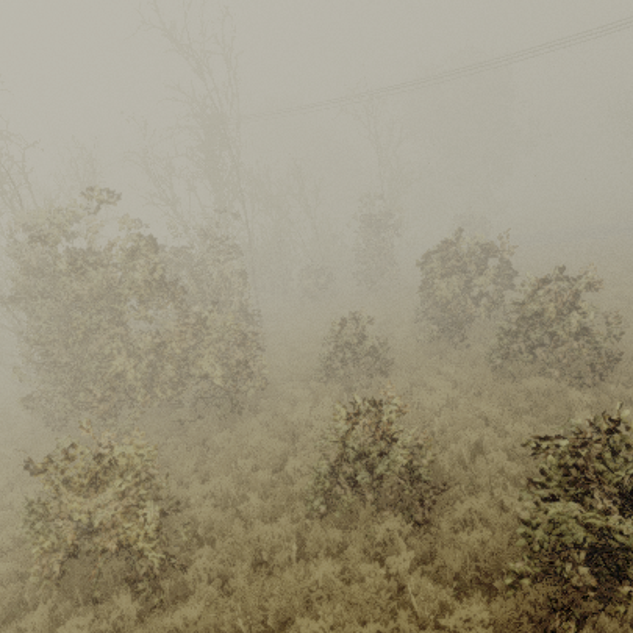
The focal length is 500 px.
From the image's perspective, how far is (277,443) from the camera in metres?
10.8

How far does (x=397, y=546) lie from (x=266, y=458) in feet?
12.7

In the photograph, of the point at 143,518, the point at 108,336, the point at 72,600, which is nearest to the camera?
the point at 143,518

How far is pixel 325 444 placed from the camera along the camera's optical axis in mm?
8582

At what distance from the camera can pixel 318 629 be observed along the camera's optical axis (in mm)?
5971

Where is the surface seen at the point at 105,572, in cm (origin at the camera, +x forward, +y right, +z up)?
(745, -327, -395)

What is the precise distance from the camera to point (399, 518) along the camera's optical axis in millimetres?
7790

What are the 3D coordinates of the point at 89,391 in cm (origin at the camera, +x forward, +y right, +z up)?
(1114, -523, -173)

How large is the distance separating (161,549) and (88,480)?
60.9 inches

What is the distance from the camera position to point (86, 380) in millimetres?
12014

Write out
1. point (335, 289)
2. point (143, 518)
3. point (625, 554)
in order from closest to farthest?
point (625, 554) < point (143, 518) < point (335, 289)

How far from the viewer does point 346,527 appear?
840 cm

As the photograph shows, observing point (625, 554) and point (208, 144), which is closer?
point (625, 554)

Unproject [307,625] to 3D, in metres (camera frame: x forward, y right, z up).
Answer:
(6.05, -0.13, -3.77)

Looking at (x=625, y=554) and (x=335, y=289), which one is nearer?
(x=625, y=554)

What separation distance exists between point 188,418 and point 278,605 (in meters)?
6.93

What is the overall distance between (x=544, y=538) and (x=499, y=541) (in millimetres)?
1393

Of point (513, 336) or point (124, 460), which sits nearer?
point (124, 460)

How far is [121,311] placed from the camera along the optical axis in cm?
1095

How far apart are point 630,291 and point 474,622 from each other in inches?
641
